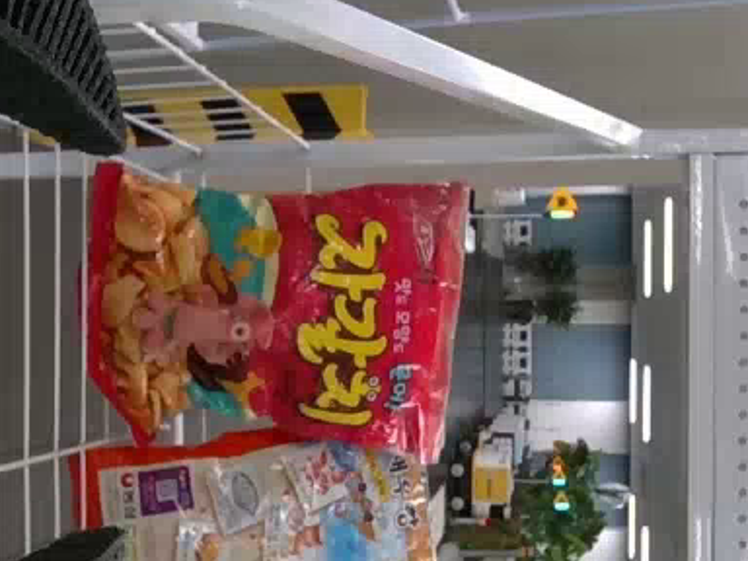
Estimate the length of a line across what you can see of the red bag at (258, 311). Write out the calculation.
Physical span ≈ 21.0 cm
Opposite edges: (90, 301), (454, 324)
Span in pixels = √((454 - 90)² + (324 - 301)²) = 365 px
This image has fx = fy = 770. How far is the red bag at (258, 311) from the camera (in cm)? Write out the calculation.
Distance from the camera = focal length × physical span / span in pixels = 770 × 21.0 / 365 = 44.3 cm
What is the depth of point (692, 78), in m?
1.425
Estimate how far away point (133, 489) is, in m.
0.431
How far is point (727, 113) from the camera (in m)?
1.463
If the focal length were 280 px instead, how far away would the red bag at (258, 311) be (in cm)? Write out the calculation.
Distance from the camera = focal length × physical span / span in pixels = 280 × 21.0 / 365 = 16.1 cm
